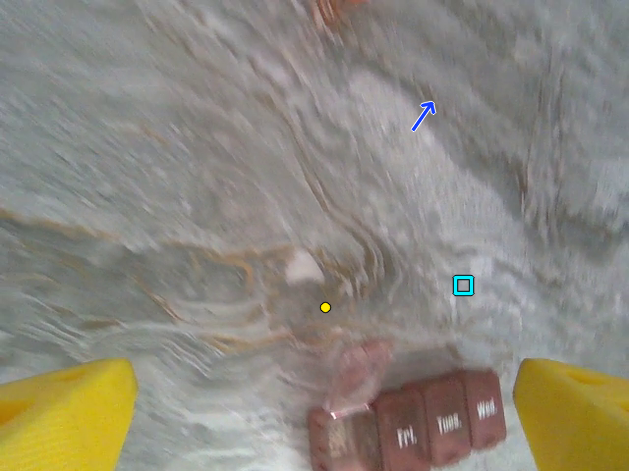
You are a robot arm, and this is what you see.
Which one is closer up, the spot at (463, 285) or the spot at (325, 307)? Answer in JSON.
{"result": "spot at (325, 307)"}
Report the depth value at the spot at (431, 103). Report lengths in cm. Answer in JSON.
{"result_cm": 26.3}
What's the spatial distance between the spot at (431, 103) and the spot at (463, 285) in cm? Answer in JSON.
{"result_cm": 12.5}
